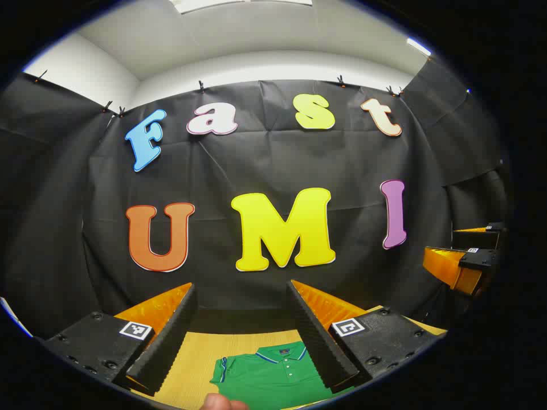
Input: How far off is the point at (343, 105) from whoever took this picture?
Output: around 75.0 centimeters
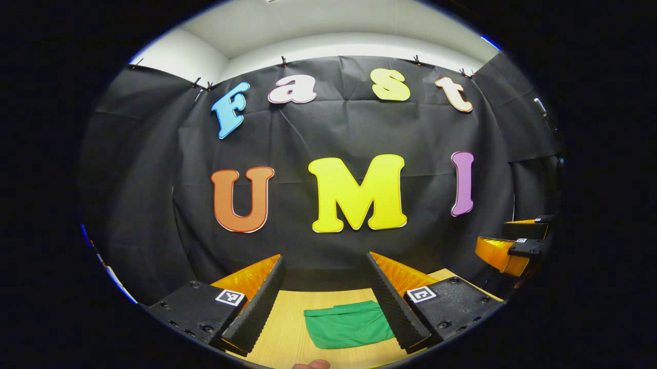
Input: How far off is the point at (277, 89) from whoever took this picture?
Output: around 51.1 centimeters
